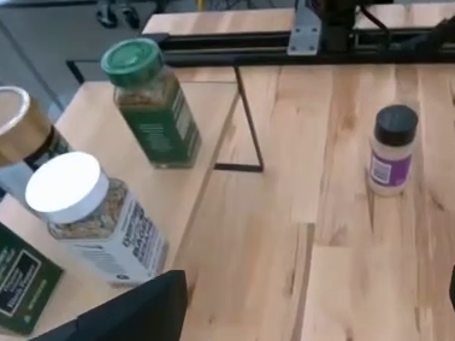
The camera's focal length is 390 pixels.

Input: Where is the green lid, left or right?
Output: left
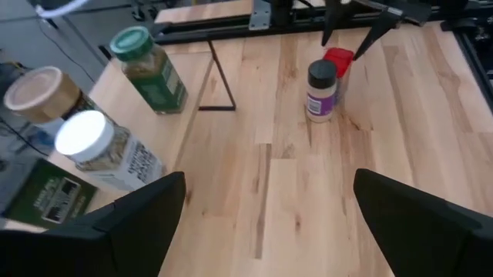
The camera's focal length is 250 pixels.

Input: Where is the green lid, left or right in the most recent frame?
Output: left
